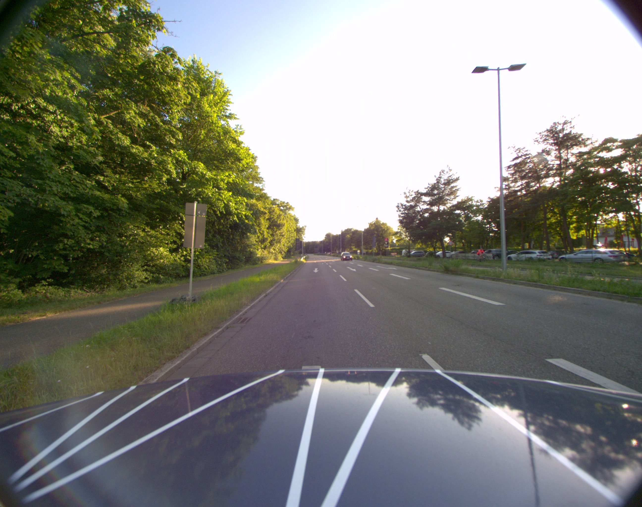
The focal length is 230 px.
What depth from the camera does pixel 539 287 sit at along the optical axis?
822 centimetres

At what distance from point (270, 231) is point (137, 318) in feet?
86.3

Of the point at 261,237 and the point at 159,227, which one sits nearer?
the point at 159,227

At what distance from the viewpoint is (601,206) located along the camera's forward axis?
27046mm

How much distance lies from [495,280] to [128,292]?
15840 millimetres

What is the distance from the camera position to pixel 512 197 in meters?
40.0

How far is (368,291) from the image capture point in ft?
30.7

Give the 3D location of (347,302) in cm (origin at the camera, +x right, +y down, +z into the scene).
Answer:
(83, 155, 749)

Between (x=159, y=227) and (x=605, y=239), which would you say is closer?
(x=159, y=227)

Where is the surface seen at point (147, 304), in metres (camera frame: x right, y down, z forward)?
(-5.64, 1.57, 7.27)

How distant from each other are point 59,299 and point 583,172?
49.7m

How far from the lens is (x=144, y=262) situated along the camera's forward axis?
10.3 m

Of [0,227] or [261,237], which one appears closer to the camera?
[0,227]

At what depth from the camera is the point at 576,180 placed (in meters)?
32.9

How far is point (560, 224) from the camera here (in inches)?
1456

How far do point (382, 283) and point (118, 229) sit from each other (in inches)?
458

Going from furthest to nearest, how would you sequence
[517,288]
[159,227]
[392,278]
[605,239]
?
[605,239] → [392,278] → [159,227] → [517,288]

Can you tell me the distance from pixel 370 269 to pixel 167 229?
49.4ft

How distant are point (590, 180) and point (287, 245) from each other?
48245 mm

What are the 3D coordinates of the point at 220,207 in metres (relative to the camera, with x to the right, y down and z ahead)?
(-5.48, -2.62, 12.15)

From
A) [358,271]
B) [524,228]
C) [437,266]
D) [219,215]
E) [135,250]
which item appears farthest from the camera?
[524,228]

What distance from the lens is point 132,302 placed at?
24.7 feet

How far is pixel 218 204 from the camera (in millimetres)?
12227
